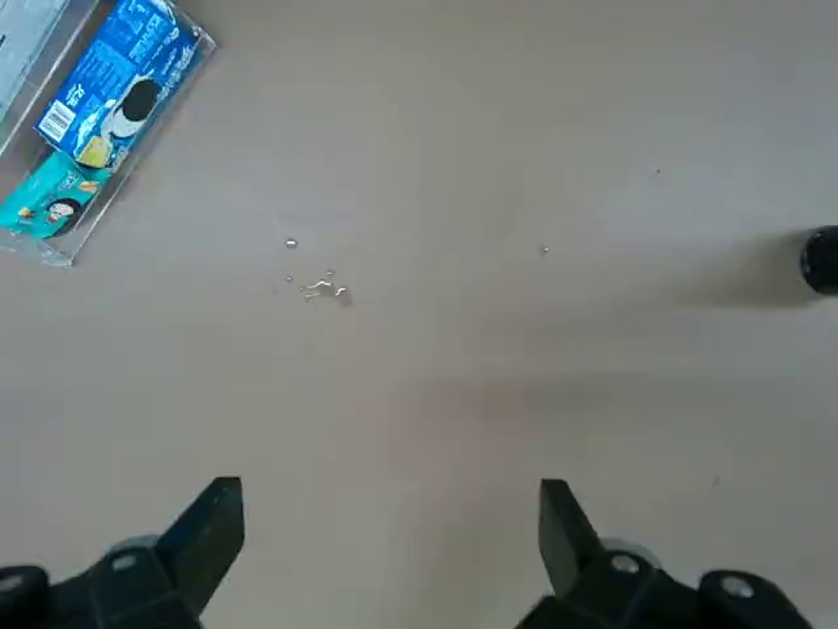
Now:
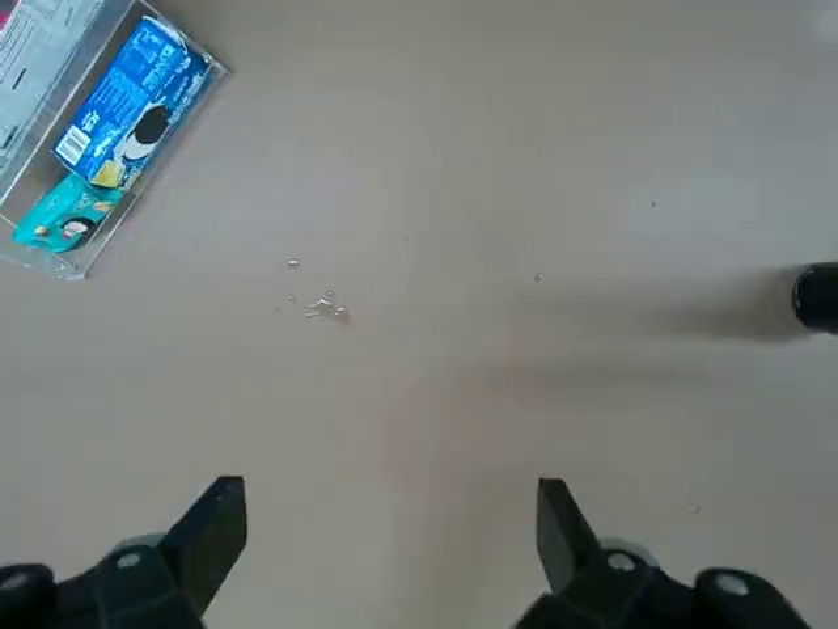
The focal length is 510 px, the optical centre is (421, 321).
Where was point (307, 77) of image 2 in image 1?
[300, 50]
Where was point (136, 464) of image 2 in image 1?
[130, 459]
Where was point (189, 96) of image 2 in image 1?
[178, 70]
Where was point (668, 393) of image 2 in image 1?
[678, 366]
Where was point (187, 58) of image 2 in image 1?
[176, 28]
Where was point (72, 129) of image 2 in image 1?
[56, 104]
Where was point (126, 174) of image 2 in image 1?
[113, 154]
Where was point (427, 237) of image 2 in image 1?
[428, 212]
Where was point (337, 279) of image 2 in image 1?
[336, 258]
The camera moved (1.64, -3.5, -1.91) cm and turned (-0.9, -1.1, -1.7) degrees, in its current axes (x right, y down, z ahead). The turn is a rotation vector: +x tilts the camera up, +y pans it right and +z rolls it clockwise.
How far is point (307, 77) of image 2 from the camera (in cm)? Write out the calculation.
In image 1: (300, 50)
Lens distortion: small
With the camera's turn undone = (300, 50) rotated by (0.9, 1.1, 1.7) degrees = (318, 37)
Parallax in y = 37 - 77 = -40 px
Pixels from centre = 37 - 321 = -284 px
Depth = (focal length * move down - pixels from centre * move ahead) / parallax = (510 * (-3.5) - (-284) * (-1.91)) / (-40) = (-1785 - 542.44) / (-40) = -2327.44 / (-40) = 58.2 cm
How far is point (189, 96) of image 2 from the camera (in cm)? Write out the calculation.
In image 1: (178, 70)
Lens distortion: small
With the camera's turn undone = (178, 70) rotated by (0.9, 1.1, 1.7) degrees = (196, 55)
Parallax in y = 55 - 96 = -41 px
Pixels from centre = 55 - 321 = -266 px
Depth = (focal length * move down - pixels from centre * move ahead) / parallax = (510 * (-3.5) - (-266) * (-1.91)) / (-41) = (-1785 - 508.06) / (-41) = -2293.06 / (-41) = 55.9 cm
